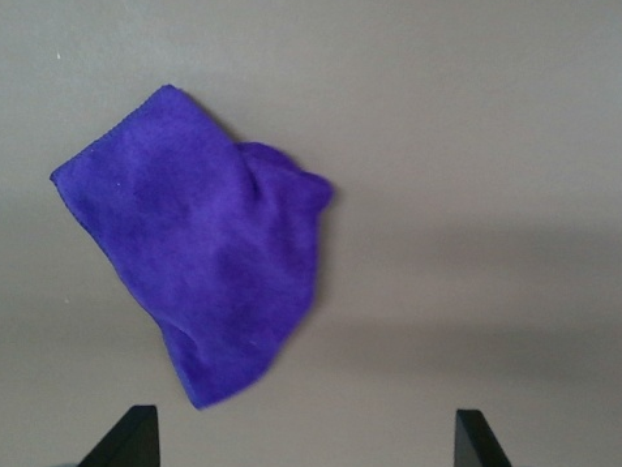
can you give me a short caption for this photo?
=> a crumpled purple cloth on a plain grey surface, with dark gripper tips at the bottom edge.
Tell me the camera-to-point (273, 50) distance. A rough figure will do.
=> 337 millimeters.
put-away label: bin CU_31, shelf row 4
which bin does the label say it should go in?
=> bin CU_31
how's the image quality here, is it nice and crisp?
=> not really, it's a bit soft and the lighting is dull.
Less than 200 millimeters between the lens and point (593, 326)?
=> No.
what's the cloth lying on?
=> it's lying on a plain greyish surface.
